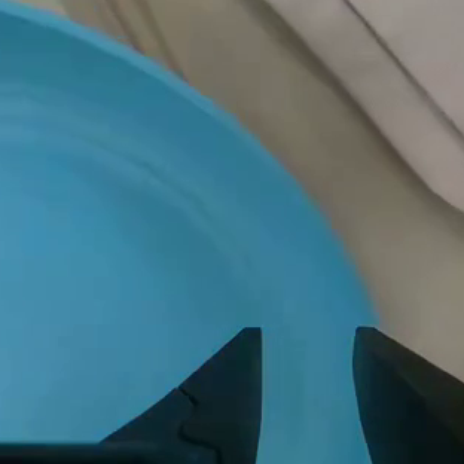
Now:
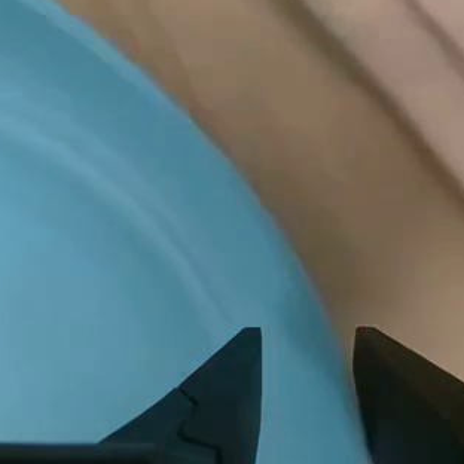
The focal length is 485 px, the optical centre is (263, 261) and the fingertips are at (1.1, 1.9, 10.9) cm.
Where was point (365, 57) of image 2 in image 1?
[325, 56]
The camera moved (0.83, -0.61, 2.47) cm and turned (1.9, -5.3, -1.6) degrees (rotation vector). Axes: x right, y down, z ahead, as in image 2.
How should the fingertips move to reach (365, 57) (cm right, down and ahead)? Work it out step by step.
Same point in image 1: (325, 56)
Lens distortion: small
Corrected for the turn = (325, 56) rotated by (-1.9, 5.3, 1.6) degrees = (376, 74)
Parallax in y = 74 - 57 = 17 px
Pixels from centre = 74 - 261 = -187 px
Depth = (focal length * move down - pixels from centre * move ahead) / parallax = (485 * (-0.61) - (-187) * 2.47) / 17 = (-295.85 - (-461.89)) / 17 = 166.04 / 17 = 9.8 cm
Right of the camera = (x - centre x) * depth / focal length = (365 - 263) * 9.8 / 485 = 2.1 cm
Down from the camera = (y - centre y) * depth / focal length = (57 - 261) * 9.8 / 485 = -4.1 cm
Offset = (right, down, depth) - fingertips = (2.1, -4.1, 9.8) - (1.1, 1.9, 10.9) = (1.0, -6.0, -1.1) cm
Between the fingers? no
